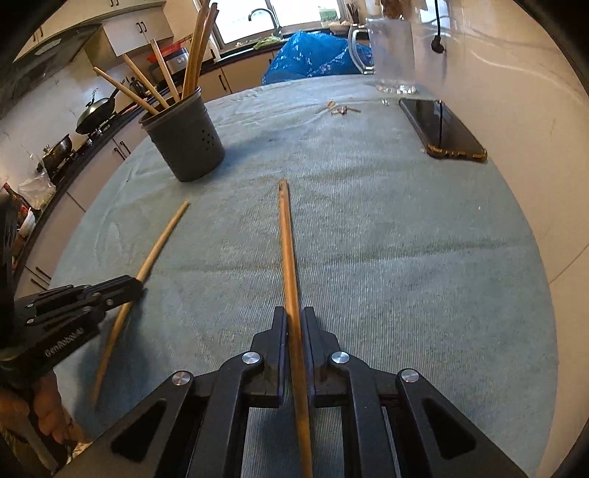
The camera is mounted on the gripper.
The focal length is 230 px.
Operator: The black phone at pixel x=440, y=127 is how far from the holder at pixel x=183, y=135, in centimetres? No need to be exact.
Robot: 30
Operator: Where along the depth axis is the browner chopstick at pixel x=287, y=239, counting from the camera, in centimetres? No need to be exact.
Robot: 16
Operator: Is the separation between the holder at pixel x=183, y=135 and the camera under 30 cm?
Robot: Yes
